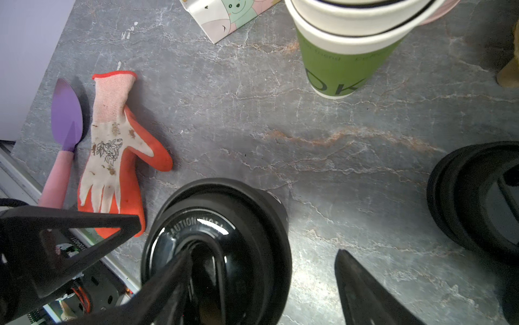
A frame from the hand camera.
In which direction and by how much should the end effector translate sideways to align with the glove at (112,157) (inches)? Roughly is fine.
left 8 inches
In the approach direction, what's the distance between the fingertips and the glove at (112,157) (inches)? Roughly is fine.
6 inches
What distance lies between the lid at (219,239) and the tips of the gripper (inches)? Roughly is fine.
1 inch
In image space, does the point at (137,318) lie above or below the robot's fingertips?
below
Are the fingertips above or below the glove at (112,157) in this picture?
below
